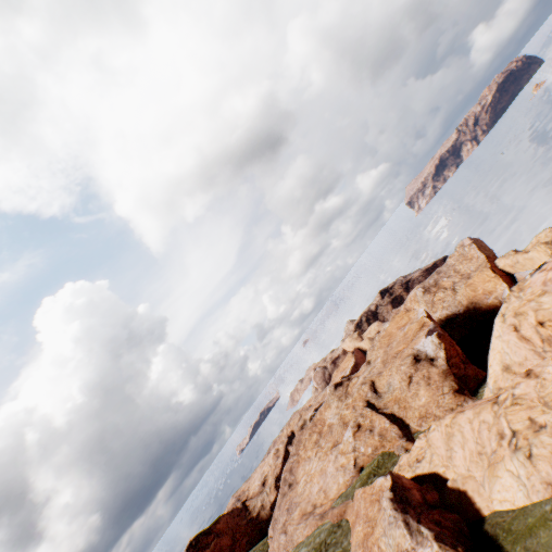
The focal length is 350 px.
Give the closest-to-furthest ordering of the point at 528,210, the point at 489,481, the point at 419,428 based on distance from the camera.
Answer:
the point at 489,481, the point at 419,428, the point at 528,210

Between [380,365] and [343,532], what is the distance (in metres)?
28.4

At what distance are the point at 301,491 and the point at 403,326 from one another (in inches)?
1096

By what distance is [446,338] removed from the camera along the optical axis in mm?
39641

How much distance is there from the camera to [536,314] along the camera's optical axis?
973 inches

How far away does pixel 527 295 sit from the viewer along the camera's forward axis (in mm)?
26144

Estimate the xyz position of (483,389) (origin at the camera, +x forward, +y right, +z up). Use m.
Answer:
(34.24, 18.98, -10.46)

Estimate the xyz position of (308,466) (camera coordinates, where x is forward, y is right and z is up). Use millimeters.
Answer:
(54484, 4624, -28983)

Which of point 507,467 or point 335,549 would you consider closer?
point 507,467

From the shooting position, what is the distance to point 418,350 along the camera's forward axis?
1672 inches

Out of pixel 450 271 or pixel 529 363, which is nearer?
pixel 529 363

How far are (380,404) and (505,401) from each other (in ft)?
84.2

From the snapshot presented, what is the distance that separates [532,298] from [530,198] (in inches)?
2695

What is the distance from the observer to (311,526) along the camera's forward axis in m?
35.1

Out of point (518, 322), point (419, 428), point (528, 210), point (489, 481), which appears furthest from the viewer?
point (528, 210)

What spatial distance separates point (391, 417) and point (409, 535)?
75.4 feet

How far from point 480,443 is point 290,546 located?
25994 millimetres

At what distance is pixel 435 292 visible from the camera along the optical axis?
71409 mm

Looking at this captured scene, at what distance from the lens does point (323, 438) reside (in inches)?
2288

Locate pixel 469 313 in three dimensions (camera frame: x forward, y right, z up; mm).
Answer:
(59863, 31392, -6038)

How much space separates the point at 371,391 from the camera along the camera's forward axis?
47647mm

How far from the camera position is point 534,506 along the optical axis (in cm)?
1682

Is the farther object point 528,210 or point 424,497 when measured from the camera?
point 528,210
